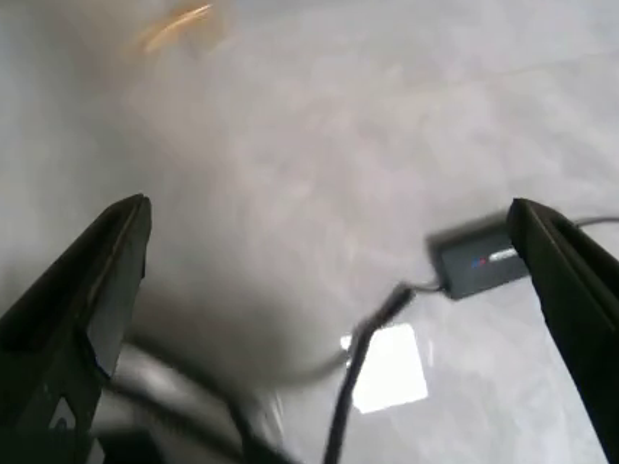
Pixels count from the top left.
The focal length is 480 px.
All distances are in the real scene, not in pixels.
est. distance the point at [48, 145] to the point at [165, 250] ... 28.6 cm.
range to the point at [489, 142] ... 88.1 cm.
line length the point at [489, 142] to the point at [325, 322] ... 45.0 cm.
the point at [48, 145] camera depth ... 83.4 cm.
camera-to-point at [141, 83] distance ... 84.7 cm.
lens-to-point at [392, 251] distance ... 86.2 cm.
